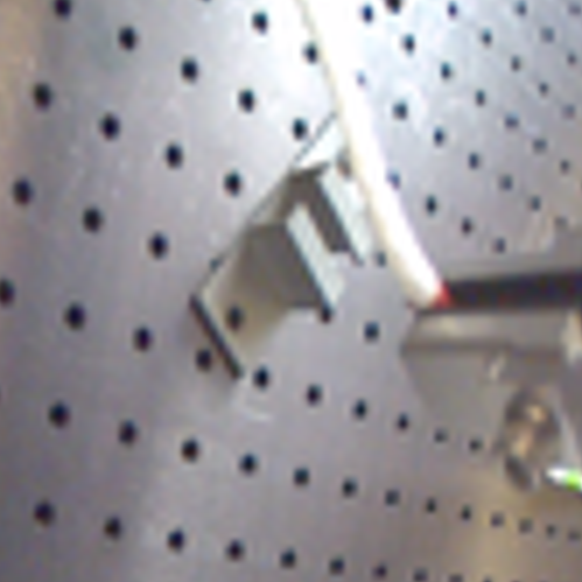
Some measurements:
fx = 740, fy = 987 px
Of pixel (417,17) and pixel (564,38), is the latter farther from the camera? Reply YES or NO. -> YES
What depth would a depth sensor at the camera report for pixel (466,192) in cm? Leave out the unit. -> 33.5
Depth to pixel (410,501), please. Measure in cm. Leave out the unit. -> 31.3
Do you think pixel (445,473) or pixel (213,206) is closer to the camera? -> pixel (213,206)
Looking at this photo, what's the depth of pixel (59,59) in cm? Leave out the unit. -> 22.7
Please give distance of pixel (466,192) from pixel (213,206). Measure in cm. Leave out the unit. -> 13.3
